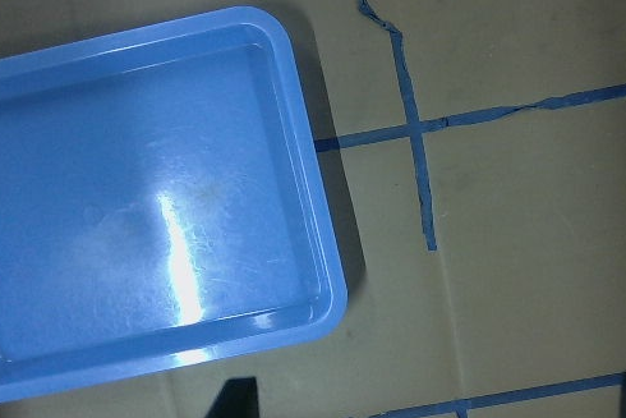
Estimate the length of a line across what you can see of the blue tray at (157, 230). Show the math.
Physical size ~ 26.2 cm
Edge pixels: (98, 39), (168, 368)
Apparent size = sqrt((168 - 98)**2 + (368 - 39)**2) = 336 px
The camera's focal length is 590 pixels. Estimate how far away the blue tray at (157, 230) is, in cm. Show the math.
Depth = focal length * physical size / apparent size = 590 * 26.2 / 336 = 46.0 cm
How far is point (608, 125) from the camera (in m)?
0.48
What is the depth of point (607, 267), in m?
0.49
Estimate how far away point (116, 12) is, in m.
0.47
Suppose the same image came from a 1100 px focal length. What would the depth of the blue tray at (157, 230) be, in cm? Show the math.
Depth = focal length * physical size / apparent size = 1100 * 26.2 / 336 = 85.8 cm
